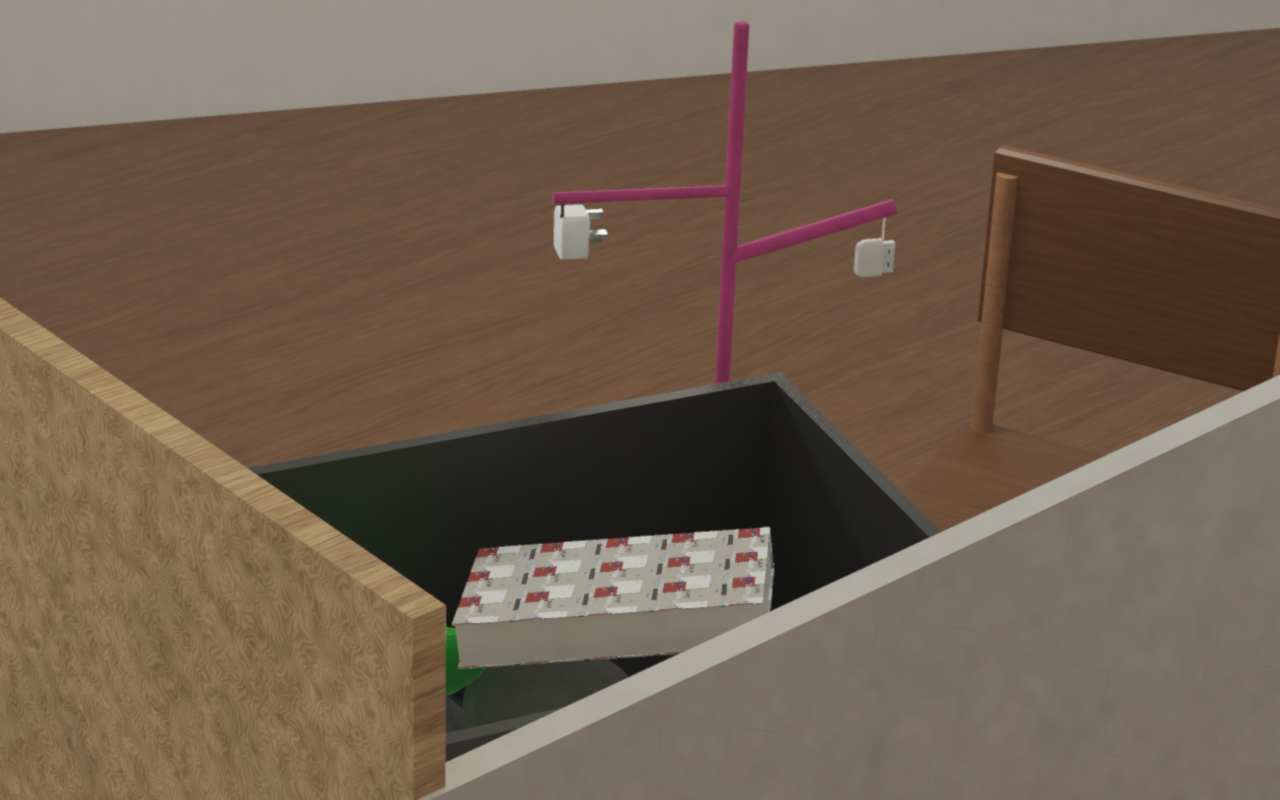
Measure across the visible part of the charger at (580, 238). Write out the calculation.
True size ~ 4.4 cm
Endpoints: (580, 205), (580, 258)
Apparent size = 258 - 205 = 53 px
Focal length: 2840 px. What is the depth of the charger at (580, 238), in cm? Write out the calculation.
Depth = focal length * true size / apparent size = 2840 * 4.4 / 53 = 235.8 cm
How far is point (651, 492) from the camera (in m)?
2.360
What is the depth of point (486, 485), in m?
2.289
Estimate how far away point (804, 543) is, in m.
2.358
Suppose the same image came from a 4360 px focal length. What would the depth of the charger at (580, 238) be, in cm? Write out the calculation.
Depth = focal length * true size / apparent size = 4360 * 4.4 / 53 = 362.0 cm
